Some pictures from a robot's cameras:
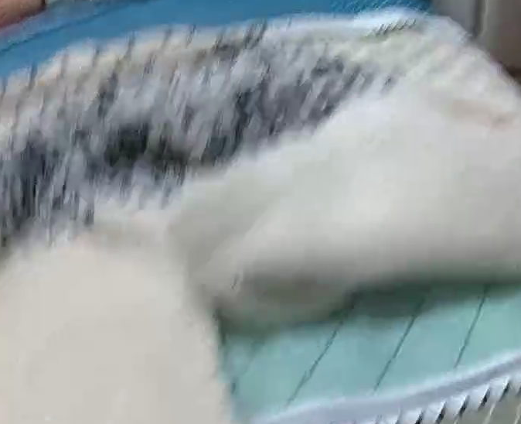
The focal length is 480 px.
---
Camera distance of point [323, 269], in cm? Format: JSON {"result_cm": 17.7}
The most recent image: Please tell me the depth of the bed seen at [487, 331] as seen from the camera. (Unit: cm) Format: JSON {"result_cm": 19.5}
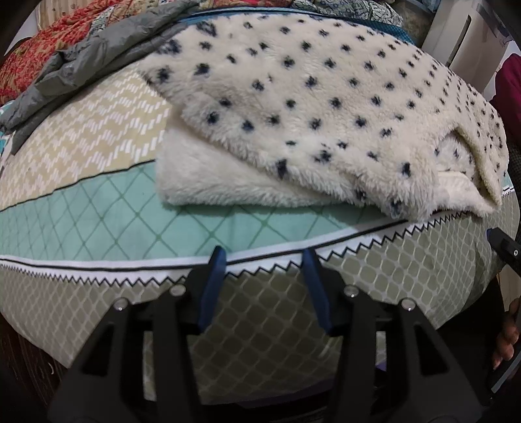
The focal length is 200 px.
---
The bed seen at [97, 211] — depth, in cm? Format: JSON {"result_cm": 12.7}
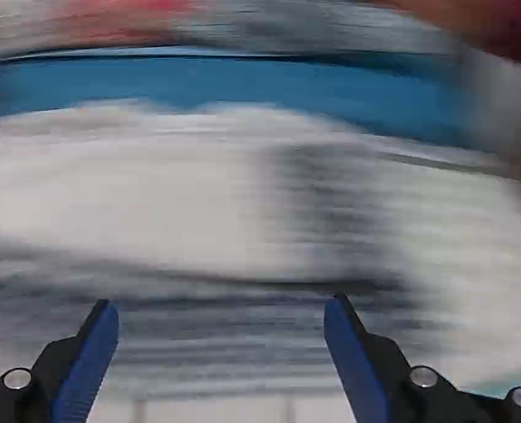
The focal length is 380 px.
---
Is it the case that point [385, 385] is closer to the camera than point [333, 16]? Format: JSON {"result": true}
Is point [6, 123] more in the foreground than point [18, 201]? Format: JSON {"result": false}
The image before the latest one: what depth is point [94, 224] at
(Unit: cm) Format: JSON {"result_cm": 12.2}
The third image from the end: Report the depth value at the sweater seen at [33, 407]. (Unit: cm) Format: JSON {"result_cm": 15.9}
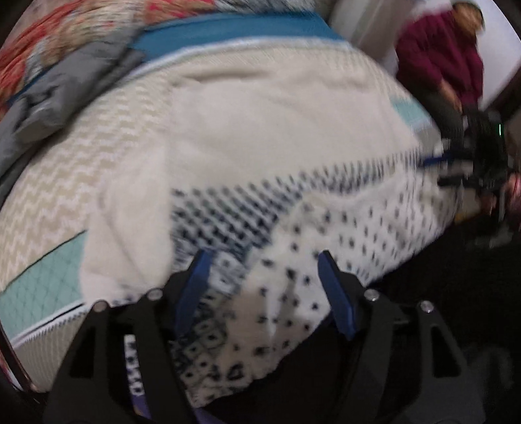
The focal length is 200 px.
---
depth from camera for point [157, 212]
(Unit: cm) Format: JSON {"result_cm": 20.0}
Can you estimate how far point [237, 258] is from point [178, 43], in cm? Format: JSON {"result_cm": 54.0}
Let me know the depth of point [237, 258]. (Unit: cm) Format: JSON {"result_cm": 19.4}
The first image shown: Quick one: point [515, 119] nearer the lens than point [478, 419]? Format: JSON {"result": false}
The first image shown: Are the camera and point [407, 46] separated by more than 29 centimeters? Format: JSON {"result": true}
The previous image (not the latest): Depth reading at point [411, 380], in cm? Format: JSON {"result_cm": 7.5}
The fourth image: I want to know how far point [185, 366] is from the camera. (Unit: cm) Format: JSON {"result_cm": 14.9}
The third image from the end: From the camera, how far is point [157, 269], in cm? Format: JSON {"result_cm": 11.4}
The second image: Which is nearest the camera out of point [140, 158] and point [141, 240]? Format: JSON {"result": "point [141, 240]"}
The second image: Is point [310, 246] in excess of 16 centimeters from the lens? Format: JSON {"result": false}
